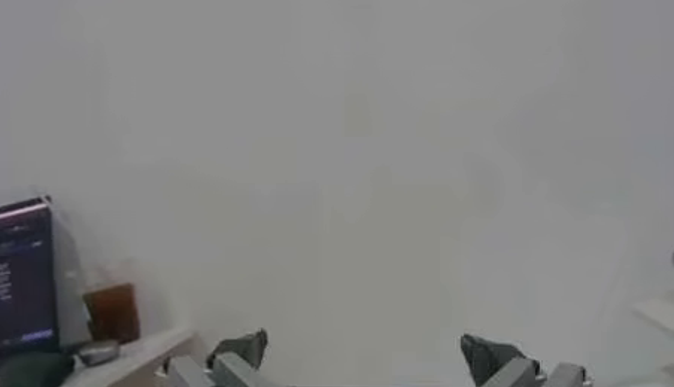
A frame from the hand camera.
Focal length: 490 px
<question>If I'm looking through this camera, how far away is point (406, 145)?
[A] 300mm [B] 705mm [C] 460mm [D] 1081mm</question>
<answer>[B]</answer>
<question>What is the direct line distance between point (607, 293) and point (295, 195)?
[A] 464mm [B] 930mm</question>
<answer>[A]</answer>
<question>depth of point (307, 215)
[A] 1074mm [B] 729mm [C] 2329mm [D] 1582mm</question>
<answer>[B]</answer>
